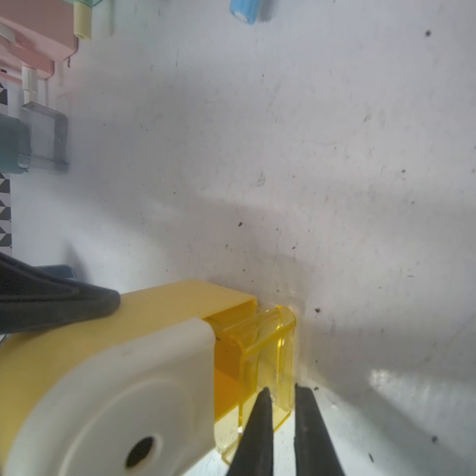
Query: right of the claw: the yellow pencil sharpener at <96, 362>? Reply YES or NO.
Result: NO.
